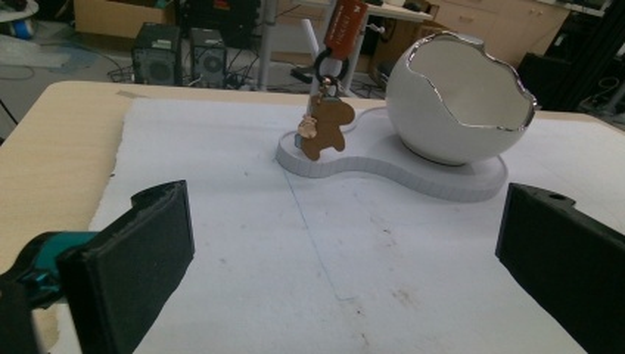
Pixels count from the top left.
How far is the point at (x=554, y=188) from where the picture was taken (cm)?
35.8 cm.
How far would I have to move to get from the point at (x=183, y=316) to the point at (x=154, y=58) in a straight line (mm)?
1371 mm.
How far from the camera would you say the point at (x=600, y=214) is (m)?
0.330 m.
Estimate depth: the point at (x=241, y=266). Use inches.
7.7 in.
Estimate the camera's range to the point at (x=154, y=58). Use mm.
1282 mm.
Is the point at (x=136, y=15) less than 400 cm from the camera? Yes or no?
Yes.
